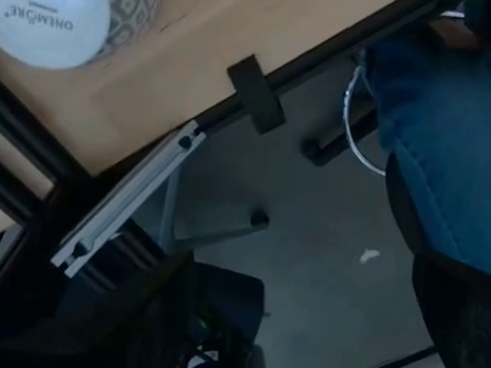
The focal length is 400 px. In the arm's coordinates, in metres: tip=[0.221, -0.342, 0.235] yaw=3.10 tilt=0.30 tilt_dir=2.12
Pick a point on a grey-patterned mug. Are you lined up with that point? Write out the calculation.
Grey-patterned mug: pixel (58, 21)
Going straight down, the gripper lands at: (236, 56)
Gap right in the image ~ -0.093 m
Gap up in the image ~ 0.043 m
Image right, in the arm's axes = (cos(yaw), sin(yaw)) = (cos(3.10), sin(3.10)) = (-0.999, 0.042)
Image up, in the arm's axes = (-sin(yaw), cos(yaw)) = (-0.042, -0.999)
Move = gap right * image right + gap up * image up = -0.093 * (-0.999, 0.042) + 0.043 * (-0.042, -0.999) = (0.091, -0.047) m
New position = tip + move = (0.221, -0.342) + (0.091, -0.047) = (0.312, -0.389) m
Length of the move = sqrt(0.091**2 + (-0.047)**2) = 0.102 m
Lined up (within 0.02 m)? 0.102 >= 0.02, so no
